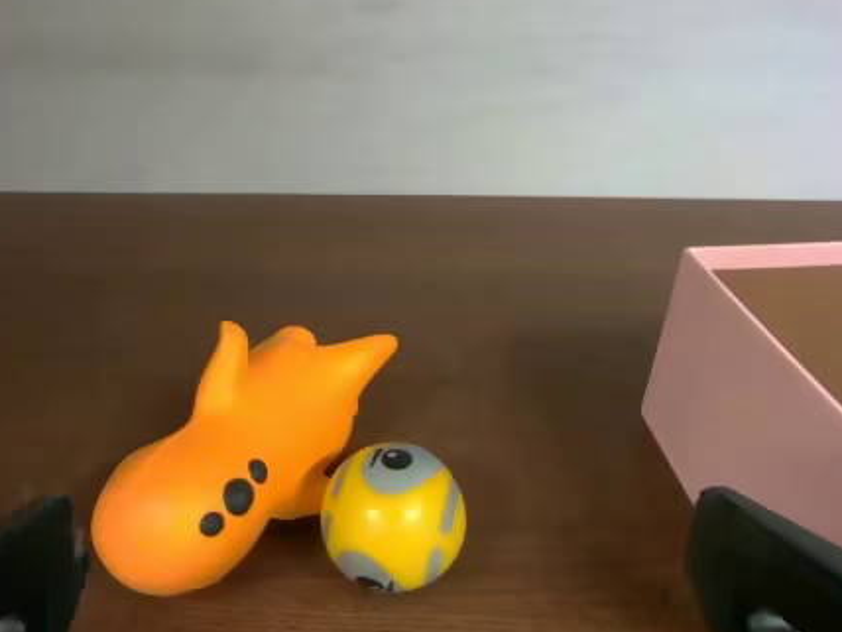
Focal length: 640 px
Input: If the orange toy is pushed straight away from the yellow ball, which way does the orange toy slide in the image, right or left?
Output: Left.
Input: From the viewpoint of someone looking back toward the camera, is the yellow ball left of the orange toy?
Output: Yes.
